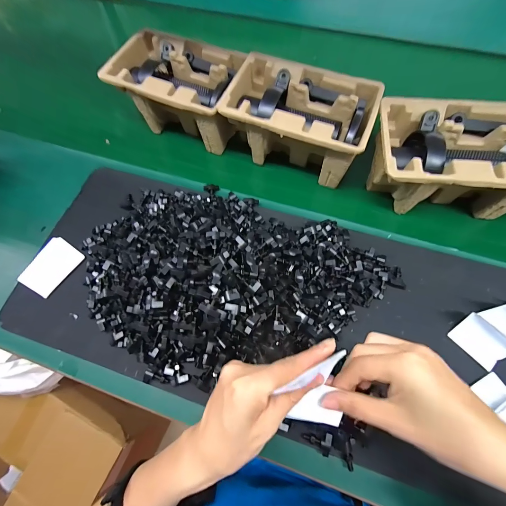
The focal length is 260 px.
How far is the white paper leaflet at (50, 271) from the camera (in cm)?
41.2
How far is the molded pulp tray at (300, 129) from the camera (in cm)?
44.0
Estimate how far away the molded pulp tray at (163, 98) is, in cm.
48.5
